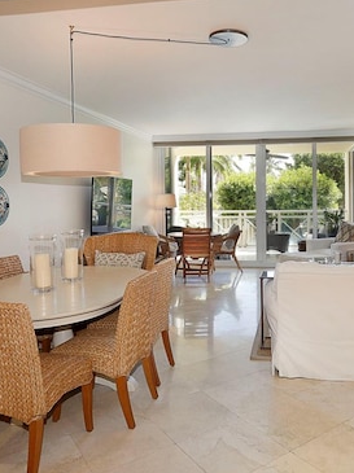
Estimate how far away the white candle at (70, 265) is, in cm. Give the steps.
Endpoints: (70, 247), (70, 280)
True span ≈ 23.3 cm
Span in the image = 280 - 247 = 33 px
Focal length ≈ 410 px
Distance = focal length × true span / span in the image = 410 × 23.3 / 33 = 289.5 cm
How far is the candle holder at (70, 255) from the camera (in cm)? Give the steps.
Endpoints: (72, 230), (72, 281)
True span ≈ 36.5 cm
Span in the image = 281 - 230 = 51 px
Distance = focal length × true span / span in the image = 410 × 36.5 / 51 = 293.4 cm
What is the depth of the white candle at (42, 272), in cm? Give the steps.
Endpoints: (41, 253), (43, 291)
True span ≈ 24.0 cm
Span in the image = √((43 - 41)² + (291 - 253)²) = 38 px
Distance = focal length × true span / span in the image = 410 × 24.0 / 38 = 258.9 cm
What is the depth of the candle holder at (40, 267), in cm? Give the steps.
Endpoints: (42, 235), (42, 292)
True span ≈ 36.2 cm
Span in the image = 292 - 235 = 57 px
Distance = focal length × true span / span in the image = 410 × 36.2 / 57 = 260.4 cm
